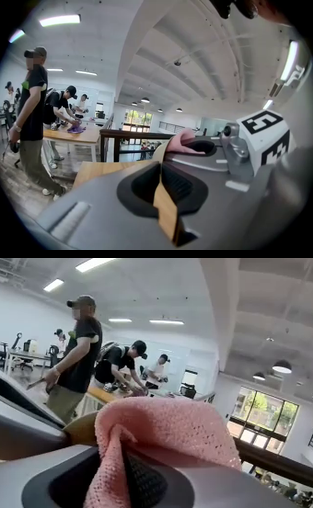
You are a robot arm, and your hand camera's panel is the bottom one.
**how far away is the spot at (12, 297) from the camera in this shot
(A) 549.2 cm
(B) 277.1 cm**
B

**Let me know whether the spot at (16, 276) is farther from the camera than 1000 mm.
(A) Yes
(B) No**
A

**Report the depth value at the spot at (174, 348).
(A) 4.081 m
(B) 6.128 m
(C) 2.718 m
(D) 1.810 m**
B

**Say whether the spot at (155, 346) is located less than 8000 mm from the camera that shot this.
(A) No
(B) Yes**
B

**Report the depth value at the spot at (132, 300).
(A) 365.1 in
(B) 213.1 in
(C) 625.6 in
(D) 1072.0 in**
B

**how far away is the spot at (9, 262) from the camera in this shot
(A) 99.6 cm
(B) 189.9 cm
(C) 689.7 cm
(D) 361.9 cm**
B

